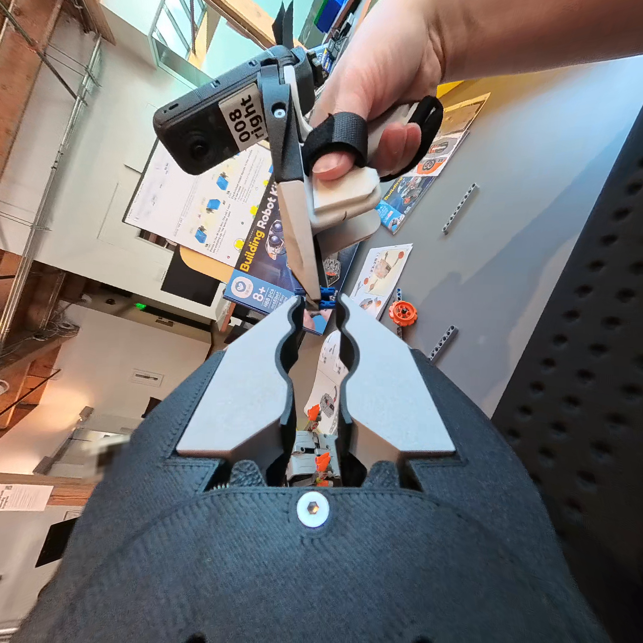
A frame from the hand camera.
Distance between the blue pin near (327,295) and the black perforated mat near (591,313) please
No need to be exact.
Looks like 21 cm.
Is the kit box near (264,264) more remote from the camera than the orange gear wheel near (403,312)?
yep
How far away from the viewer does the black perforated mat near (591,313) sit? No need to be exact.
Its depth is about 21 cm.
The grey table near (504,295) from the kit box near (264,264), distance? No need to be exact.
roughly 43 cm
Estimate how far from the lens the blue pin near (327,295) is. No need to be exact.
The blue pin near (327,295) sits about 15 cm away.
